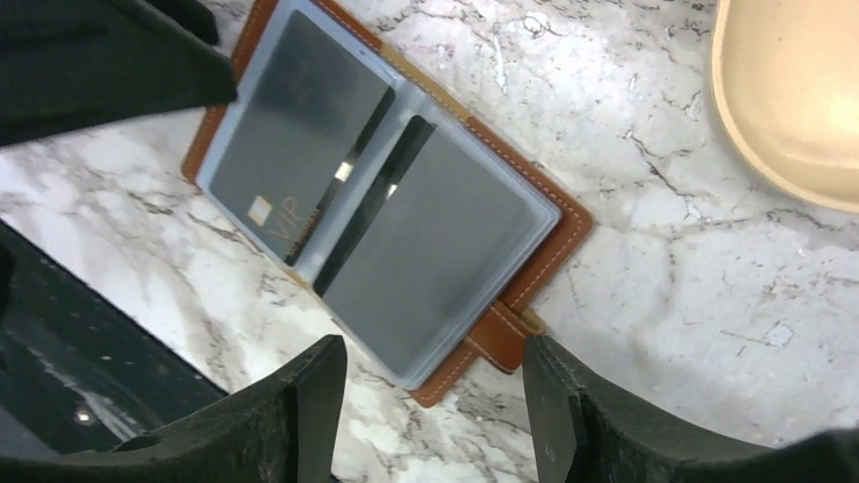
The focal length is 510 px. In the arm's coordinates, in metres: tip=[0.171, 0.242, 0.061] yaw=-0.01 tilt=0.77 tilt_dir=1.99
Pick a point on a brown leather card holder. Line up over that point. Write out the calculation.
Brown leather card holder: at (507, 322)
Where the gripper would land: (480, 311)
Gap right in the image ≈ 0.010 m
Gap up in the image ≈ -0.004 m
Image right, in the arm's axes = (cos(yaw), sin(yaw)) = (cos(-0.01), sin(-0.01)) = (1.000, -0.010)
Image up, in the arm's axes = (-sin(yaw), cos(yaw)) = (0.010, 1.000)
Move = gap right × image right + gap up × image up = 0.010 × (1.000, -0.010) + (-0.004) × (0.010, 1.000) = (0.010, -0.004) m
Target = tip + move = (0.171, 0.242) + (0.010, -0.004) = (0.181, 0.238) m
Distance to move = √(0.010² + (-0.004)²) = 0.011 m
Lined up to begin with (within 0.02 m)? 0.011 < 0.02, so yes
